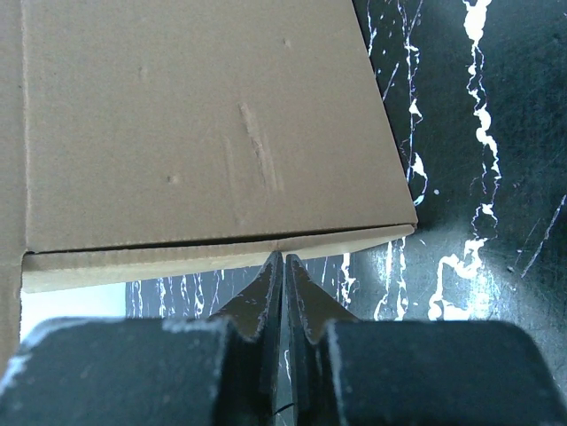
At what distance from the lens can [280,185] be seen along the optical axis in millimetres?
158

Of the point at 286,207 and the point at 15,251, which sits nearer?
the point at 15,251

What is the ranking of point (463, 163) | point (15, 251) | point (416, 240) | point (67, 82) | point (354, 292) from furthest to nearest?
point (354, 292), point (416, 240), point (463, 163), point (67, 82), point (15, 251)

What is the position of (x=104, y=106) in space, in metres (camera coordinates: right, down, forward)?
(-0.068, -0.041, 0.127)

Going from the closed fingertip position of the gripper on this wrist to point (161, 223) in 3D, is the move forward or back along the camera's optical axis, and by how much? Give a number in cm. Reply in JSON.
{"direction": "back", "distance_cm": 2.4}

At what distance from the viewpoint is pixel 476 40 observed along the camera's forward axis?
0.569 ft

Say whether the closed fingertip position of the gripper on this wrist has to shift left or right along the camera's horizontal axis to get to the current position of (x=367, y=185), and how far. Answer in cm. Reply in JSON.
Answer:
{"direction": "right", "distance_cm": 4.5}

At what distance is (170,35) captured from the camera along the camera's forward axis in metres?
0.151

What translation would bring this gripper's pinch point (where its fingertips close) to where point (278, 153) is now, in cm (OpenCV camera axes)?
(-0.2, -4.9, 1.3)

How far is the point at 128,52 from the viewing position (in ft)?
0.455

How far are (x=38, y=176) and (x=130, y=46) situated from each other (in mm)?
66

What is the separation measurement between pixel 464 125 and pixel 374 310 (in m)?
0.122

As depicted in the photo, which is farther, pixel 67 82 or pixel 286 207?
pixel 286 207

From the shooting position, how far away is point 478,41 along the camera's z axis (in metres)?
0.172

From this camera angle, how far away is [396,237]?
19.4 cm

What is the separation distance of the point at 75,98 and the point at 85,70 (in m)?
0.013

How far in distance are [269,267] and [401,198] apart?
10.6 cm

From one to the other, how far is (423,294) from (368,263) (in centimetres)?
4.2

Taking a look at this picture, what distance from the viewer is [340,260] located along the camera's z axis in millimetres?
248

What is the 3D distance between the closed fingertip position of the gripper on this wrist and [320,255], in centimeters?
6.3

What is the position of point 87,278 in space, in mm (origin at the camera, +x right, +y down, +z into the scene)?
(-76, 23, 131)

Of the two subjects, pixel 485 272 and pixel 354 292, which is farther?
pixel 354 292

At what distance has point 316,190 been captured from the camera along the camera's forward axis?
167mm

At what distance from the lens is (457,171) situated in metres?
0.181

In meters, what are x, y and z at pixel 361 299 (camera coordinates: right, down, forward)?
(0.050, 0.056, 0.233)

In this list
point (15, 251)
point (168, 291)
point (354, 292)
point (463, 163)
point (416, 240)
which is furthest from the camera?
point (168, 291)

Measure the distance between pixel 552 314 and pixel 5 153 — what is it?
21.6cm
